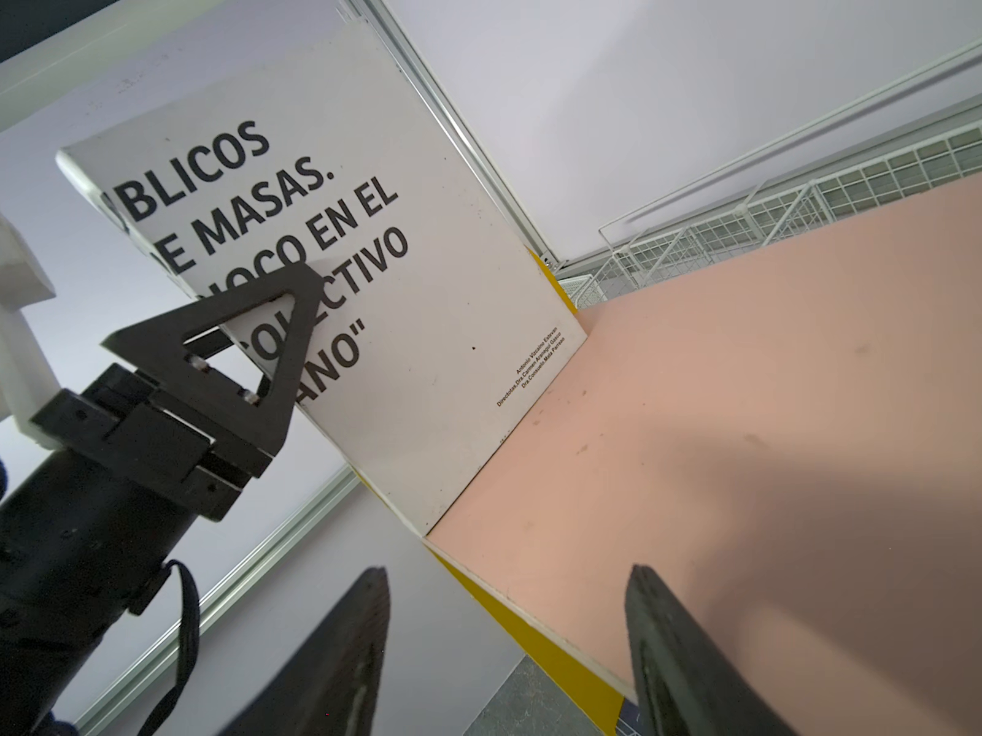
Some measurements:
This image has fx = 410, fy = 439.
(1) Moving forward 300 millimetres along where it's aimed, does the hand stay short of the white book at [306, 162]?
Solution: no
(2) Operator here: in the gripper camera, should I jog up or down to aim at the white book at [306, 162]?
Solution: up
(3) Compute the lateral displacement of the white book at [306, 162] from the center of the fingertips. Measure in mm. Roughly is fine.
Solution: 95 left
